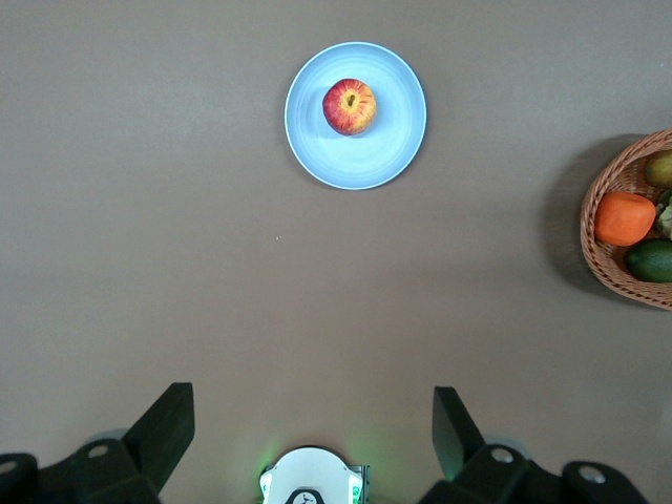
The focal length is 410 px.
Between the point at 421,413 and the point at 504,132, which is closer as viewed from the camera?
the point at 504,132

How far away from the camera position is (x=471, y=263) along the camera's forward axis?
64.5 cm

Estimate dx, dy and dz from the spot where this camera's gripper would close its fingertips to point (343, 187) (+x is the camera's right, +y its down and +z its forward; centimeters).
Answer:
(1.7, -16.3, 43.3)

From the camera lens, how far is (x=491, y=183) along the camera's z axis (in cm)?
61.2

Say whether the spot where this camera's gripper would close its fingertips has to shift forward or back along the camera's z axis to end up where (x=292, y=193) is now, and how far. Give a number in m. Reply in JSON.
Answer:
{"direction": "forward", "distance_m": 0.459}

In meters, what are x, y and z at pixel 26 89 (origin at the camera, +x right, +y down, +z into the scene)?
(-0.458, -0.245, 0.593)

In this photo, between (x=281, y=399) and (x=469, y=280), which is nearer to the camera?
(x=469, y=280)

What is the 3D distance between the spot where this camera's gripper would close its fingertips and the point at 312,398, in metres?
0.58

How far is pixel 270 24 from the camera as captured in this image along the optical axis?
0.56m

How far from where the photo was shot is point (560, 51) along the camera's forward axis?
0.56 meters

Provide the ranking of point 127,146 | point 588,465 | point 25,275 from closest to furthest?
point 588,465, point 127,146, point 25,275

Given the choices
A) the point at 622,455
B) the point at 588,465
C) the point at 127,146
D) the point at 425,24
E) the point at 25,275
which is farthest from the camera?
the point at 622,455

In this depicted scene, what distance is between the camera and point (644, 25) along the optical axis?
1.819 feet

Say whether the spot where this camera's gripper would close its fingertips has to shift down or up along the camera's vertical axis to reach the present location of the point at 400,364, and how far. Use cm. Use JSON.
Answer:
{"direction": "down", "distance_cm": 12.2}

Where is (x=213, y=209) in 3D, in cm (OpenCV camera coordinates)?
(-19.5, -7.3, 63.2)

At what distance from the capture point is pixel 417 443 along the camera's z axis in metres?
0.73

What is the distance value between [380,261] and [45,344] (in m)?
0.59

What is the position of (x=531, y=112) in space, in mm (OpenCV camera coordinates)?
(279, -208, 586)

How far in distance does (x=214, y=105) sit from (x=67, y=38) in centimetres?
22.3

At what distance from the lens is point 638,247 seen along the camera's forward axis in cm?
58.1

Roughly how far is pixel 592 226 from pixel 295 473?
0.61 metres

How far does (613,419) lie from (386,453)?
40.4 centimetres

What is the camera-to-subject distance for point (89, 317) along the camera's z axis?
0.68m

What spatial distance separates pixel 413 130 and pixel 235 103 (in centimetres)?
26.1

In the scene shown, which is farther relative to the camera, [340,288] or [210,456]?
[210,456]

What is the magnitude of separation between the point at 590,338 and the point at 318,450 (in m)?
0.51

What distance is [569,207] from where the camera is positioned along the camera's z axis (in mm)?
619
